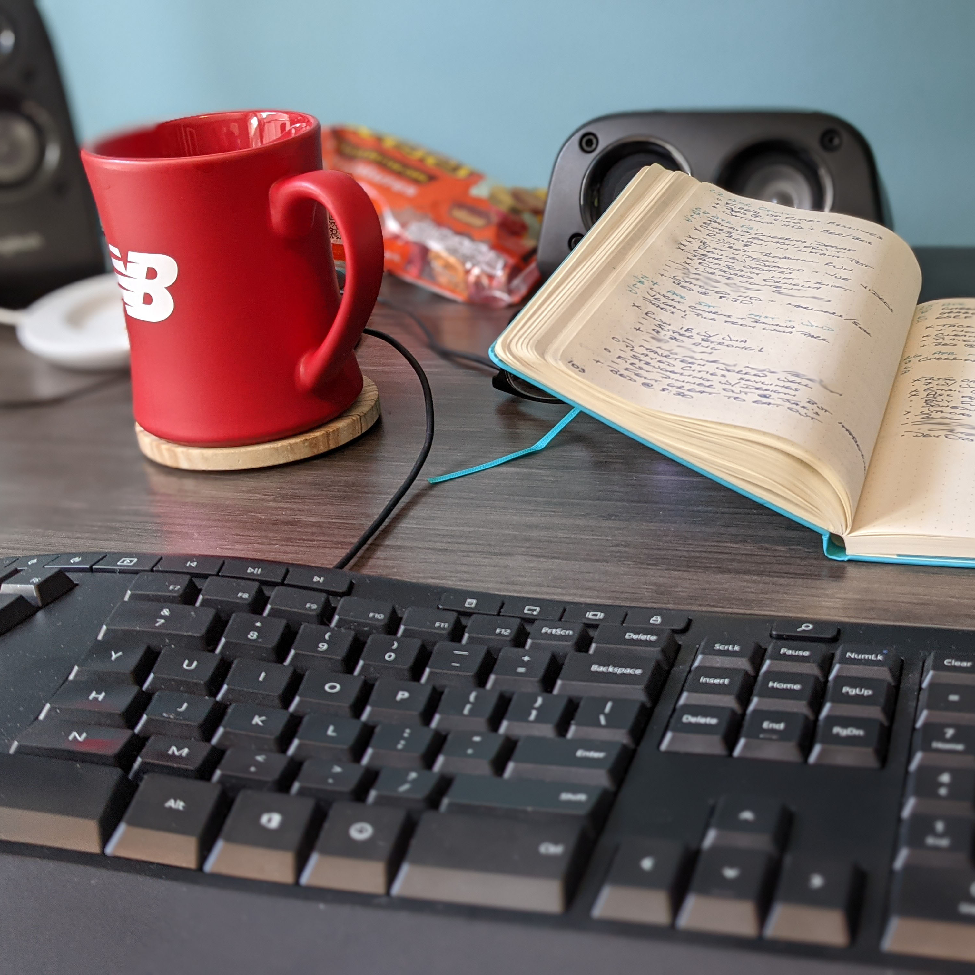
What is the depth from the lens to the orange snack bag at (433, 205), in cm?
80.1
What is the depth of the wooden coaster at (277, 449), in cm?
57.2
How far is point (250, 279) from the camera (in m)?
0.53
